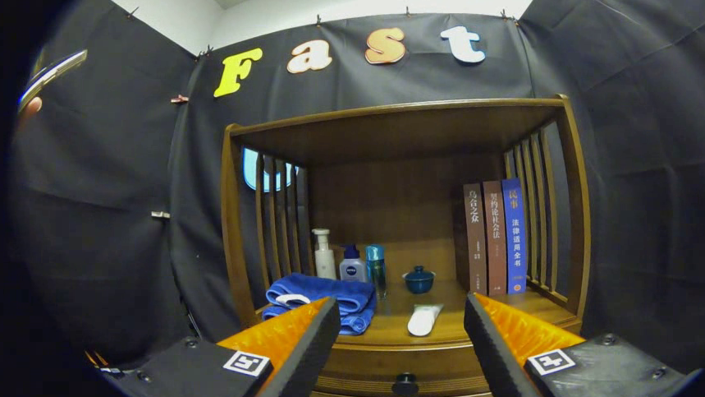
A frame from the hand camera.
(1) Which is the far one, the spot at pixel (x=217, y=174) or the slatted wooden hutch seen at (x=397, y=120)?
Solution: It's the spot at pixel (x=217, y=174).
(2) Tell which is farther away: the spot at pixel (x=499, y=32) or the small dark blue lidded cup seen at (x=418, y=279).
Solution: It would be the spot at pixel (x=499, y=32).
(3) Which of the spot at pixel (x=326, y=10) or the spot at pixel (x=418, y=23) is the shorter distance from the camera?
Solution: The spot at pixel (x=418, y=23) is closer to the camera.
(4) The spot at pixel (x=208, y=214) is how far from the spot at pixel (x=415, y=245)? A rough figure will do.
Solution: roughly 40 inches
